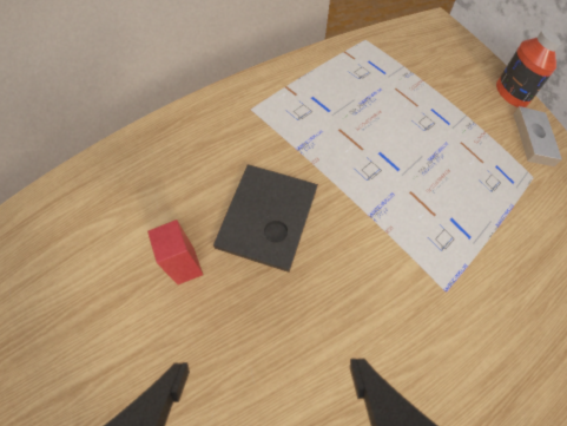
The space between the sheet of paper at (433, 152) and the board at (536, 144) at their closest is 1.5 centimeters.
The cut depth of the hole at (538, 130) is 1.3 centimeters.
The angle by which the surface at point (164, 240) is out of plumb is 90 degrees.
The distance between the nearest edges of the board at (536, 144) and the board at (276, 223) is 28.5 centimeters.
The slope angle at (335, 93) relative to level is 0 degrees.
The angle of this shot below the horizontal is 65 degrees.
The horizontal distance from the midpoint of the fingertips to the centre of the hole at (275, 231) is 13.2 centimeters.
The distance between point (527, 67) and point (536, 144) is 10.2 centimeters.
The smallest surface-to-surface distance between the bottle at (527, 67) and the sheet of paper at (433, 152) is 8.5 centimeters.
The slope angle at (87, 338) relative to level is 0 degrees.
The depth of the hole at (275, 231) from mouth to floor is 0.8 centimeters.
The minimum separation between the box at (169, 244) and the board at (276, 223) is 1.9 centimeters.
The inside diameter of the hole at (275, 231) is 2.3 centimeters.
